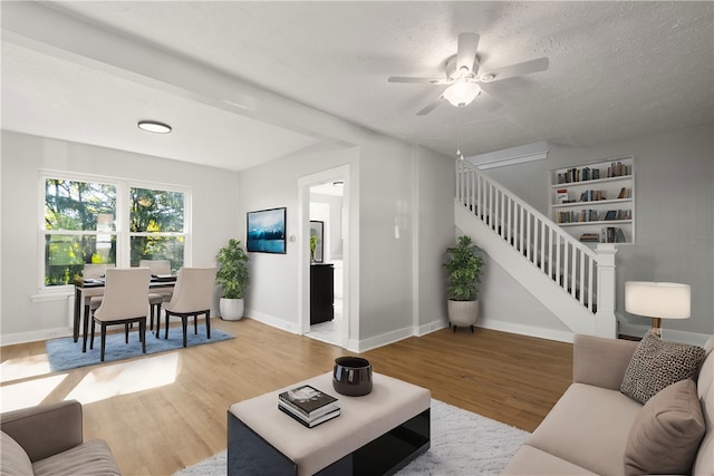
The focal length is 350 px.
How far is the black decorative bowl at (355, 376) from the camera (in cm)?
184.8
